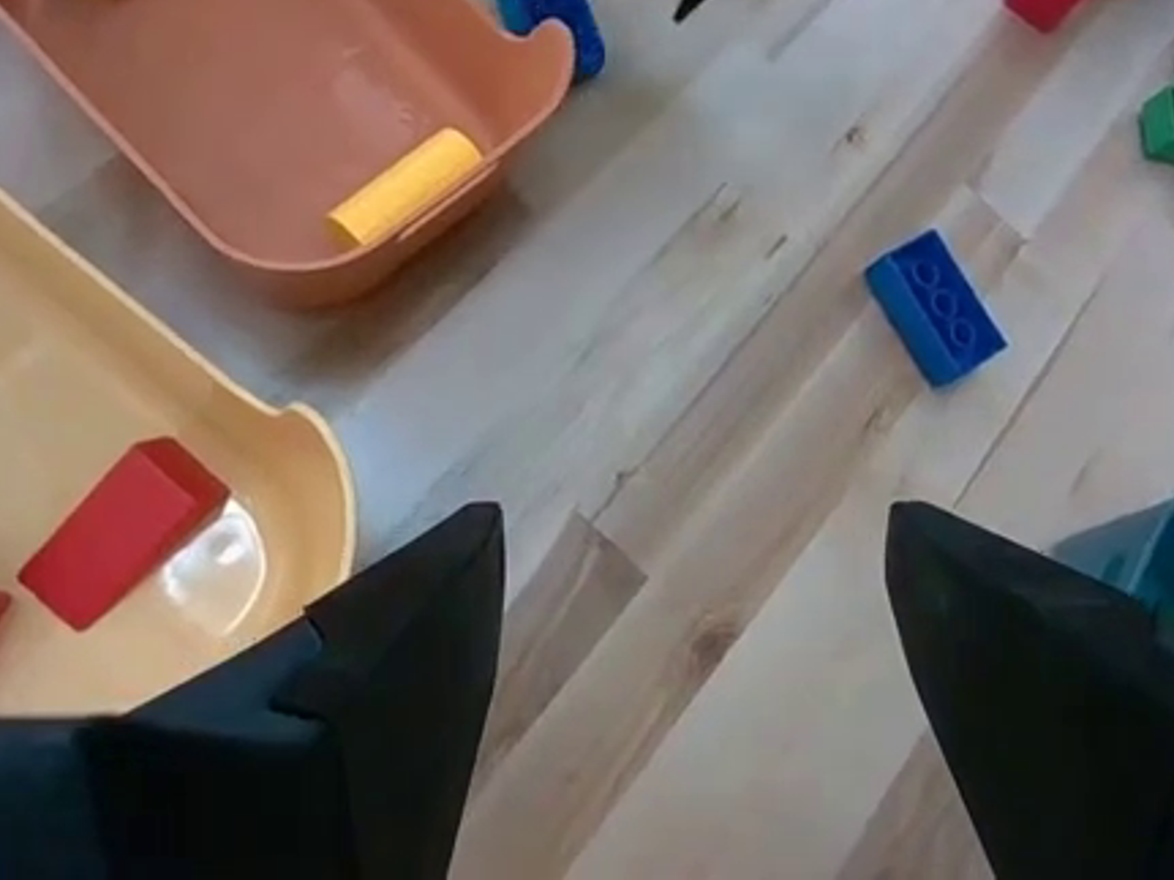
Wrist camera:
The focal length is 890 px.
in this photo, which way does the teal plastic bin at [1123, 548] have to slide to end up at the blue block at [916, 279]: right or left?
left
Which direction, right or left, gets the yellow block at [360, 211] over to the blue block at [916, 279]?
right
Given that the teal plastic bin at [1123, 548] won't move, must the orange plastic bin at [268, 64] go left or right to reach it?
right
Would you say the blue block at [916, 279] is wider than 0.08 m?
nope
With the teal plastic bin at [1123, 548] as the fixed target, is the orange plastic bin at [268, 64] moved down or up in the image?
down
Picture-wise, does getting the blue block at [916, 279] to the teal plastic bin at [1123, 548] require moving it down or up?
down
